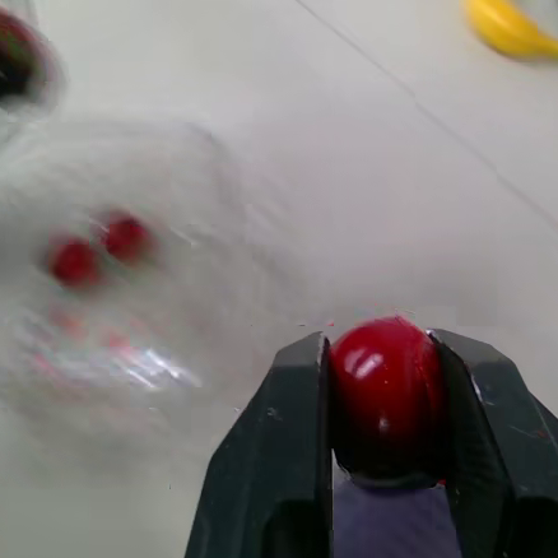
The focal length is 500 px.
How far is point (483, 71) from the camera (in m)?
0.420
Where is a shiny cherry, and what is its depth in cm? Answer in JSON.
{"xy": [384, 394], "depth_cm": 8.0}
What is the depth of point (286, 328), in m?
0.291
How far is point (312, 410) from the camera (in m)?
0.068
